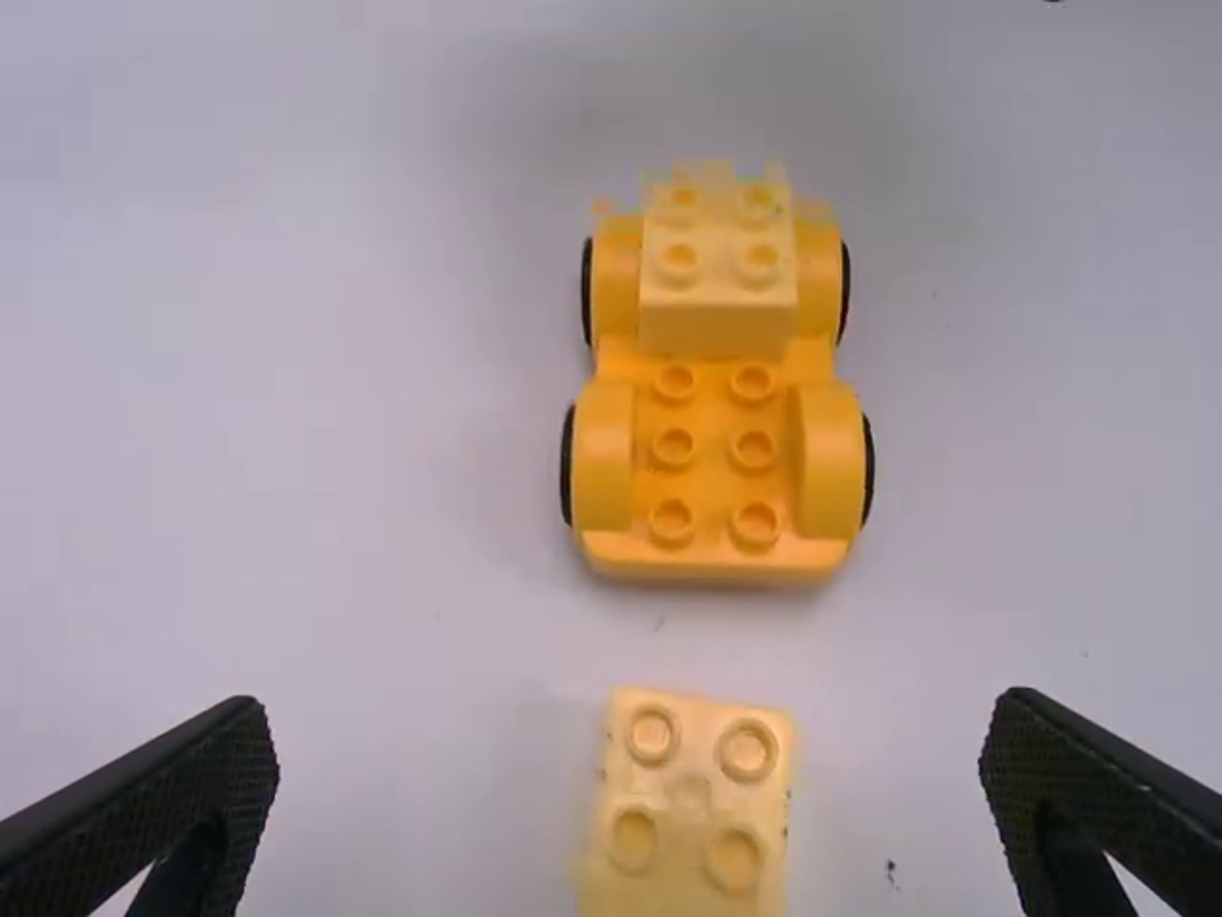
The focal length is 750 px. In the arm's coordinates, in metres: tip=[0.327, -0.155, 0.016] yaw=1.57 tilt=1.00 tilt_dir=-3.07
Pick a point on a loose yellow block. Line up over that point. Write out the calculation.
Loose yellow block: pixel (688, 805)
Where the gripper would land: (652, 775)
Error right in the picture ≈ 0.005 m
Error up in the picture ≈ -0.005 m
Picture right, in the arm's axes = (cos(yaw), sin(yaw)) = (cos(1.57), sin(1.57)) = (0.001, 1.000)
Picture up, in the arm's axes = (-sin(yaw), cos(yaw)) = (-1.000, 0.001)
Move = error right · picture right + error up · picture up = 0.005 · (0.001, 1.000) + (-0.005) · (-1.000, 0.001) = (0.005, 0.005) m
Goal = tip + move = (0.327, -0.155) + (0.005, 0.005) = (0.332, -0.150) m
Distance to move = √(0.005² + 0.005²) = 0.007 m
Lined up to begin with (within 0.02 m)? 0.007 < 0.02, so yes
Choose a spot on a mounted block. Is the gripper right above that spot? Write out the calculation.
Mounted block: pixel (716, 295)
Where the gripper would land: (652, 775)
Error right in the picture ≈ 0.016 m
Error up in the picture ≈ 0.085 m
Picture right, in the arm's axes = (cos(yaw), sin(yaw)) = (cos(1.57), sin(1.57)) = (0.001, 1.000)
Picture up, in the arm's axes = (-sin(yaw), cos(yaw)) = (-1.000, 0.001)
Move = error right · picture right + error up · picture up = 0.016 · (0.001, 1.000) + 0.085 · (-1.000, 0.001) = (-0.085, 0.016) m
Goal = tip + move = (0.327, -0.155) + (-0.085, 0.016) = (0.242, -0.139) m
Distance to move = √((-0.085)² + 0.016²) = 0.086 m
Lined up (within 0.02 m)? 0.086 ≥ 0.02, so no
